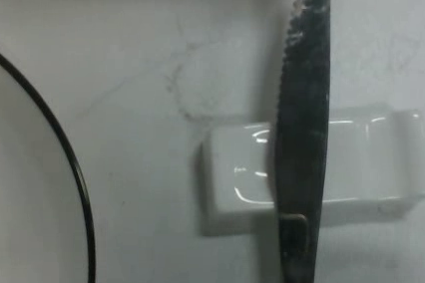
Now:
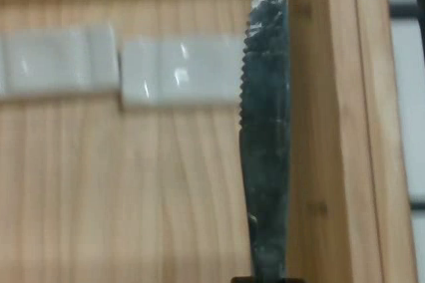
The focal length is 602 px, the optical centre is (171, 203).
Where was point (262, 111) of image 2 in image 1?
moved
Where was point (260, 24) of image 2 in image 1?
moved
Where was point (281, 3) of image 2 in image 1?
moved
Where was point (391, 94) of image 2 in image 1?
out of view
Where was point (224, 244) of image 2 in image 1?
out of view
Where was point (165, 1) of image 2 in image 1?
out of view
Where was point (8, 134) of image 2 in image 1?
out of view
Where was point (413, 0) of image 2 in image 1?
out of view
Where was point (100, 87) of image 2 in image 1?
out of view
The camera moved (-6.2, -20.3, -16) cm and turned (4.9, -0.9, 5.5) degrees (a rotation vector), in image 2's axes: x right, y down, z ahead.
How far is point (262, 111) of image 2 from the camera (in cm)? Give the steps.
Match in image 1: it moved, so can't triangulate
Depth ≈ 17.7 cm
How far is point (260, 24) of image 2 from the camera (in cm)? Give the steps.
Match in image 1: it moved, so can't triangulate
Depth ≈ 17.6 cm
